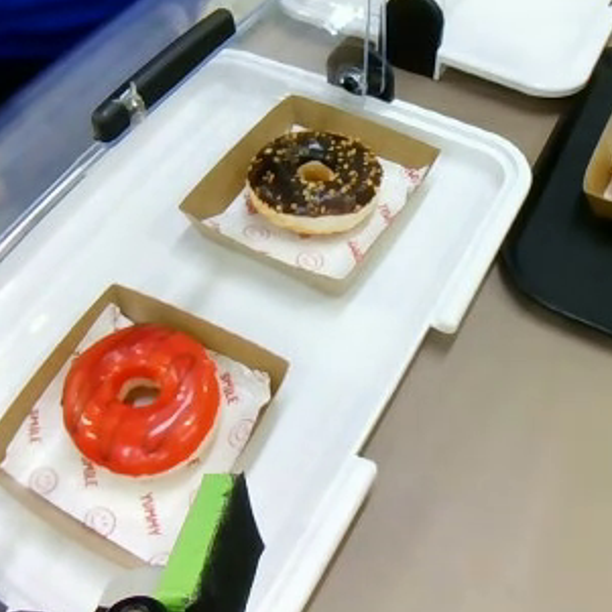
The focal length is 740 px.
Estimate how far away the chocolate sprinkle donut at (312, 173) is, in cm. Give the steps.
Actual size ≈ 9.4 cm
Edge pixels: (249, 173), (381, 173)
Size in the image = 381 - 249 = 132 px
Depth = focal length * actual size / size in the image = 740 * 9.4 / 132 = 52.7 cm
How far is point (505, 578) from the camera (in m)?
0.372
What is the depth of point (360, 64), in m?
0.551
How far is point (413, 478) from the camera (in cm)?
40.9
